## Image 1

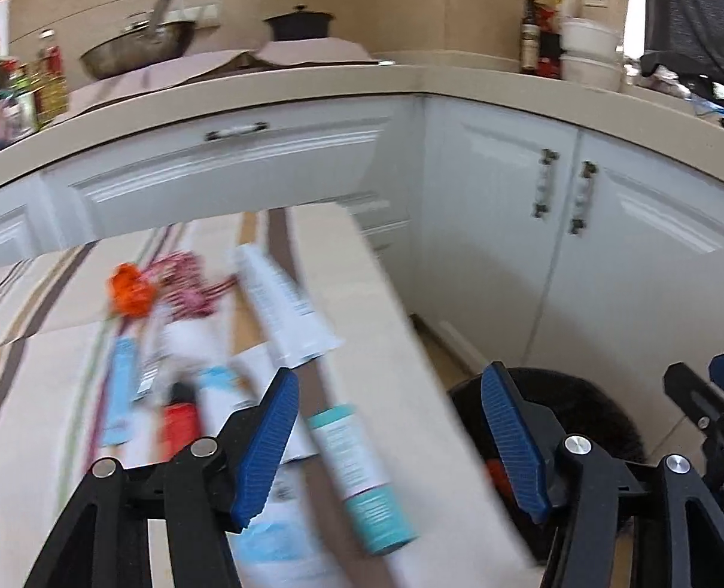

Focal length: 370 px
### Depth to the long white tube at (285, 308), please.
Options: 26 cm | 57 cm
26 cm

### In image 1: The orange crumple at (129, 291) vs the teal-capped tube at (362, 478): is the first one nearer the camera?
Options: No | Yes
No

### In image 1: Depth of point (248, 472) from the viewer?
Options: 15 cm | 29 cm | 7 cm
7 cm

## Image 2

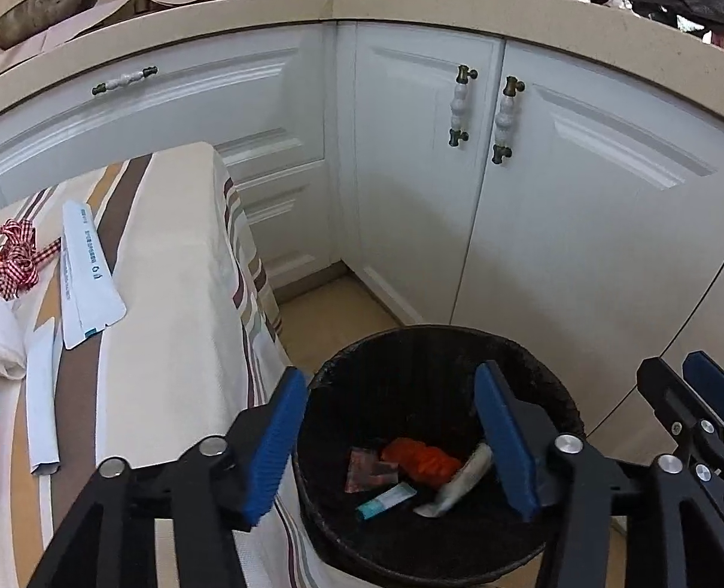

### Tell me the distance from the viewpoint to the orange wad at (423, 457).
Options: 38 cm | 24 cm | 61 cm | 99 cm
38 cm

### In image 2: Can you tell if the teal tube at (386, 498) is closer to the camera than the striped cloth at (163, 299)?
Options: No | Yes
No

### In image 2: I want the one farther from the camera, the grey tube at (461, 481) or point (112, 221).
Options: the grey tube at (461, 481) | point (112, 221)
the grey tube at (461, 481)

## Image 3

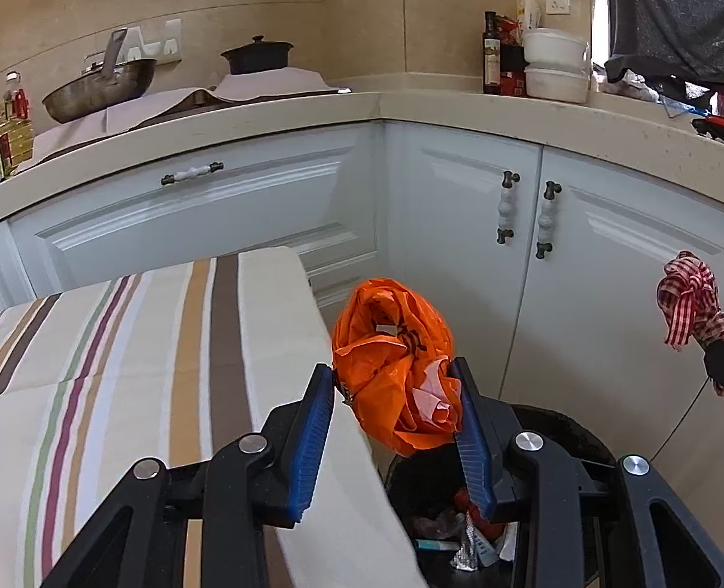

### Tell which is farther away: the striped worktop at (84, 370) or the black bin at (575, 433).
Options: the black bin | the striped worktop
the black bin

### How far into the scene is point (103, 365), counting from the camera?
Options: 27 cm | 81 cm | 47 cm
27 cm

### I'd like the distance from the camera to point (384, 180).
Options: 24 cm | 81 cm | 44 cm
81 cm

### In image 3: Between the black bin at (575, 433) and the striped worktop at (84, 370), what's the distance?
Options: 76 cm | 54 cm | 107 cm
54 cm

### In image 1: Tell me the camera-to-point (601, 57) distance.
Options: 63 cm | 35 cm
63 cm

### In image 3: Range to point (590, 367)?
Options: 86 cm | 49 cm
49 cm

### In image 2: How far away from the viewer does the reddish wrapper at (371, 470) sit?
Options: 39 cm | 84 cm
39 cm

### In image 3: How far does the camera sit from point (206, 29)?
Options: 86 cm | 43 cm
86 cm

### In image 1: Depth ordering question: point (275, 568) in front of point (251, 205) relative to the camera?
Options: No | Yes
Yes

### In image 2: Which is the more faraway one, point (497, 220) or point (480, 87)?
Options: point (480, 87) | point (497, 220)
point (497, 220)

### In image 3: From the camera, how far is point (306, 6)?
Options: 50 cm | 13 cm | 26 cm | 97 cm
97 cm

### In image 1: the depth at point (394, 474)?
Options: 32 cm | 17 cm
17 cm

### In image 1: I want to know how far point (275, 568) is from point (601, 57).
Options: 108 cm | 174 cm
108 cm

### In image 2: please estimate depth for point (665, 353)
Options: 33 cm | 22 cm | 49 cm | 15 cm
33 cm

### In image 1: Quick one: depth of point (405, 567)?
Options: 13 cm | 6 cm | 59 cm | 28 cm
13 cm

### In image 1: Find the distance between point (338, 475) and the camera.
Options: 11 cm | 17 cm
17 cm

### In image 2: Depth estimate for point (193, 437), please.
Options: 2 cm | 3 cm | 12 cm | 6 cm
12 cm

